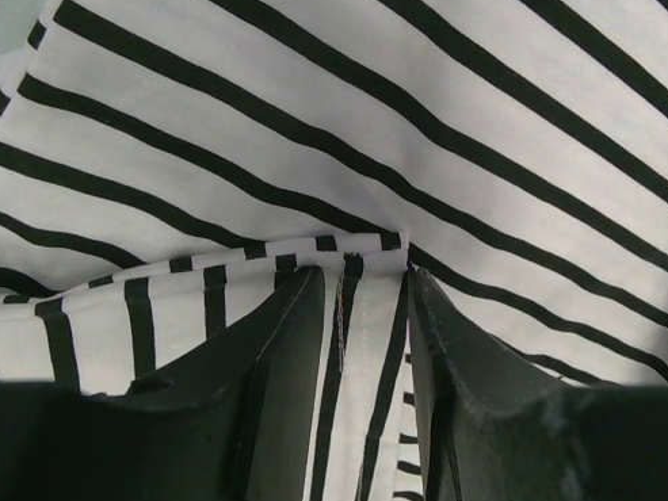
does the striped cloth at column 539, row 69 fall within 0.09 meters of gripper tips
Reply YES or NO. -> YES.
